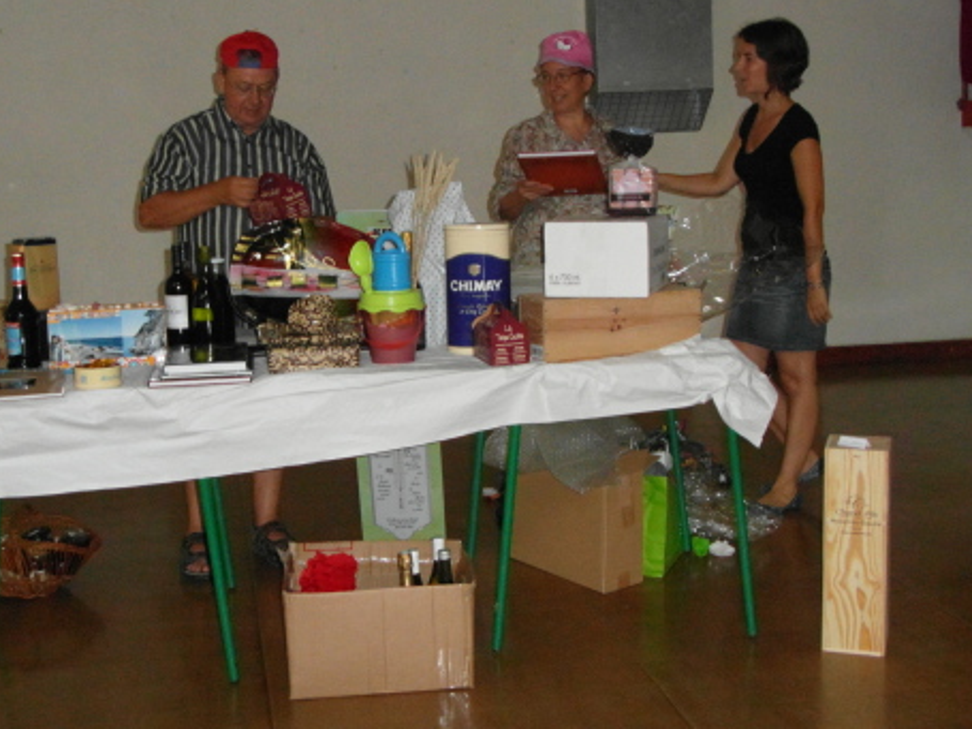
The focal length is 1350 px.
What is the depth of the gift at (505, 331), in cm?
351.4
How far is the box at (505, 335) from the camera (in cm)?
351.4
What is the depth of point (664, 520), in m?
4.119
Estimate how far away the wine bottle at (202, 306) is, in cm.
367.6
